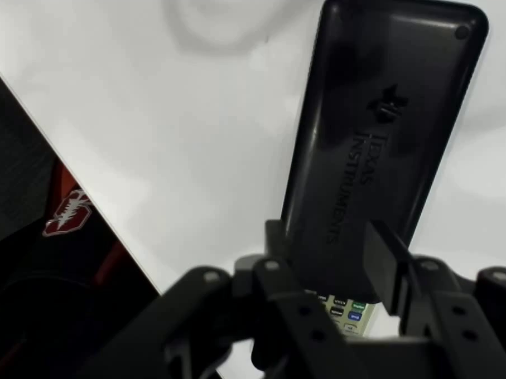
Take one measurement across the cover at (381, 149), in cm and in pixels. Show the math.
True size ≈ 8.7 cm
Edge pixels: (297, 131), (439, 162)
Apparent size = √((439 − 297)² + (162 − 131)²) = 145 px
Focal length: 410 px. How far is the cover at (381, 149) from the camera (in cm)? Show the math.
Distance from the camera = focal length × true size ÷ apparent size = 410 × 8.7 ÷ 145 = 24.6 cm
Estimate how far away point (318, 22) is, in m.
0.225
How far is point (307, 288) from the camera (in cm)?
31.3
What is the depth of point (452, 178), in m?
0.256
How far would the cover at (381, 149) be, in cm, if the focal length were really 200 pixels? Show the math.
Distance from the camera = focal length × true size ÷ apparent size = 200 × 8.7 ÷ 145 = 12.0 cm
